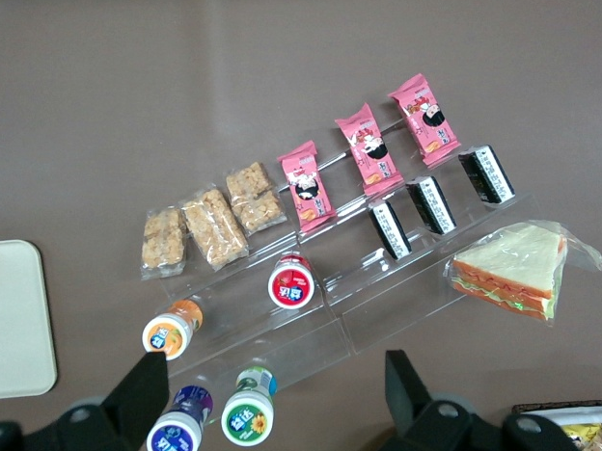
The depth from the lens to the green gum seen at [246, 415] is 15.5 in.
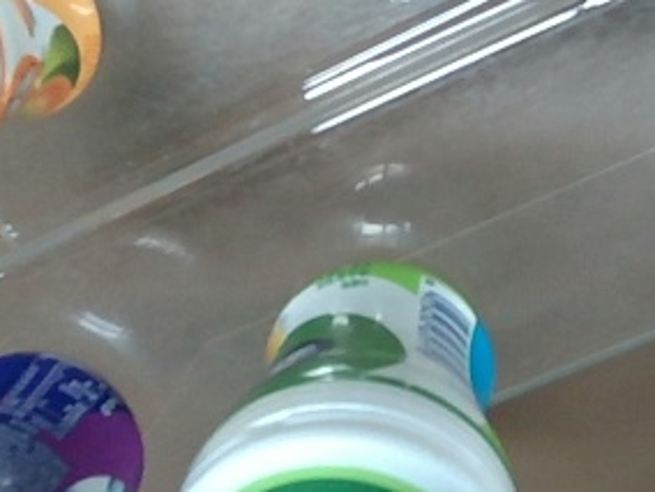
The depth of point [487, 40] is 7.7 in.
